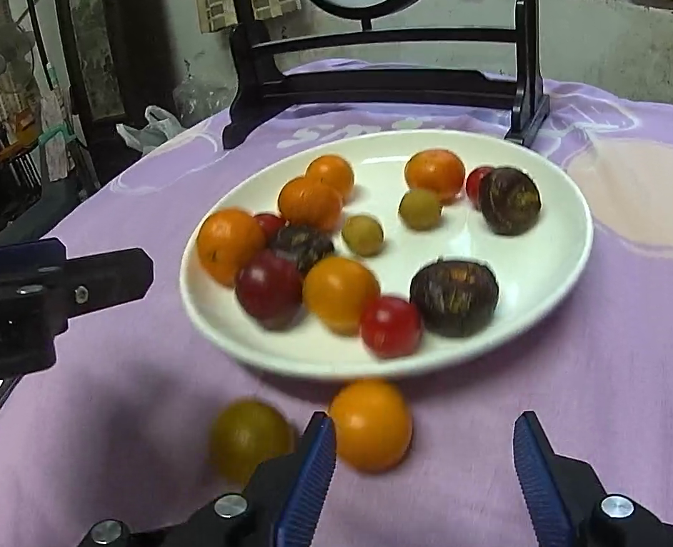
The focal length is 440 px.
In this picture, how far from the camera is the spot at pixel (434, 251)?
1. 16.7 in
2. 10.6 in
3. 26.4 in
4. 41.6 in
2. 10.6 in

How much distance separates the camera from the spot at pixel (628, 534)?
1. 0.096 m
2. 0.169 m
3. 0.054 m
3. 0.054 m

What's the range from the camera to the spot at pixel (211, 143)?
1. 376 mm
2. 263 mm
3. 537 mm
3. 537 mm

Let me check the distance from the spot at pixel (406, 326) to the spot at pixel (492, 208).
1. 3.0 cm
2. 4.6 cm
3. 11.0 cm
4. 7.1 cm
3. 11.0 cm

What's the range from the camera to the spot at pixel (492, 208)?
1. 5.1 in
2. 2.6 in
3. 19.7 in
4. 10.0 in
4. 10.0 in

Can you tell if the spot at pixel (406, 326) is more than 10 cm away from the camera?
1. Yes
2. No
1. Yes

